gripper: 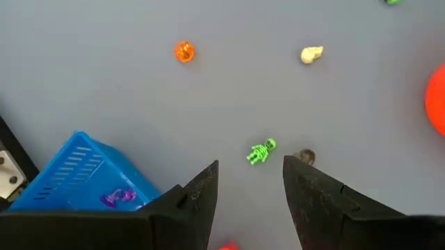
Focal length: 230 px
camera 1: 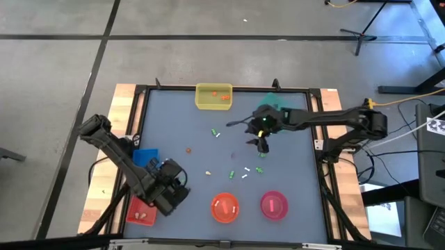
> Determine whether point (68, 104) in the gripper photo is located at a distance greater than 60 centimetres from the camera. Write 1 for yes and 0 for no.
0
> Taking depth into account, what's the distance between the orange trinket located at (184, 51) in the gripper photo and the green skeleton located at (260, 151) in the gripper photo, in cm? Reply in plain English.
approx 14.5 centimetres
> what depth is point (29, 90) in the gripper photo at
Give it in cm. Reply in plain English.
That's 29.8 centimetres.
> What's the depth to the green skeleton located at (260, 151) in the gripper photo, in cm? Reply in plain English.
About 24.0 centimetres from the camera.
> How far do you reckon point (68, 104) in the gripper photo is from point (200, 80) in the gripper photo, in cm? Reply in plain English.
It comes to 17.7 centimetres.
